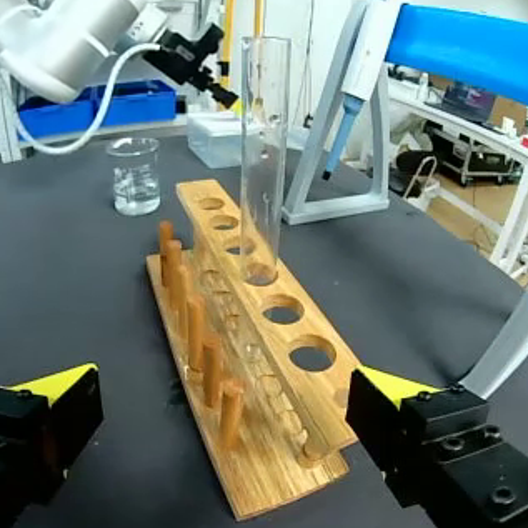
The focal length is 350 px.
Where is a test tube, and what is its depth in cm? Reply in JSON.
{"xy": [265, 54], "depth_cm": 12.8}
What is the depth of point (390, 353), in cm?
24.9
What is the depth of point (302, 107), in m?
2.547
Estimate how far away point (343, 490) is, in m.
0.161
